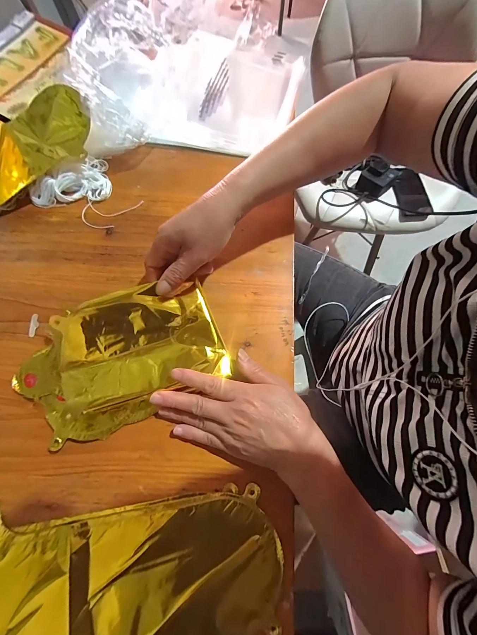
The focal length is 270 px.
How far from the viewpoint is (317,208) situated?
2.342 ft

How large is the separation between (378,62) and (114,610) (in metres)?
1.189

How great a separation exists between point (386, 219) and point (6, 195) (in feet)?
2.612

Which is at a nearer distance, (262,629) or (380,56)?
(262,629)

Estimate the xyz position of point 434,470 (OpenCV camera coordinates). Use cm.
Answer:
(16.3, 12.8, 22.1)

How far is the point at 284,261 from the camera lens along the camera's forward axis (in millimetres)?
354

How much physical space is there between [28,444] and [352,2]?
1.058 metres

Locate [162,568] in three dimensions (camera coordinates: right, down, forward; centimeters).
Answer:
(-7.2, 23.9, 25.3)

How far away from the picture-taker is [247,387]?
0.272 meters

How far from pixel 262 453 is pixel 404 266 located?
1.138m

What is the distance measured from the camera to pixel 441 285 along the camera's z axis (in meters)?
0.253

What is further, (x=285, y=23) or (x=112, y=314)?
(x=285, y=23)

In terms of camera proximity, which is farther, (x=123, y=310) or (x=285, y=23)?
(x=285, y=23)

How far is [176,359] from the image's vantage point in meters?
0.303

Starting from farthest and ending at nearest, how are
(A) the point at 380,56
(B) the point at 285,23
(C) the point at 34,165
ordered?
(B) the point at 285,23 → (A) the point at 380,56 → (C) the point at 34,165

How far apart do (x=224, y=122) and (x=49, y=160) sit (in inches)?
10.23

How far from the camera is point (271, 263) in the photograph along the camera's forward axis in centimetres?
35.3

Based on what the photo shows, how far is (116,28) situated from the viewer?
38.1 cm

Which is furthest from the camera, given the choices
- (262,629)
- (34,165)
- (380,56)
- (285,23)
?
(285,23)

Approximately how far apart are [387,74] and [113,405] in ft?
1.467

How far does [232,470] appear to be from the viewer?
0.282 m

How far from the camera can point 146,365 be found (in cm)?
29.9

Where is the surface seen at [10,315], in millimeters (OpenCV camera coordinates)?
(-278, -2, 325)
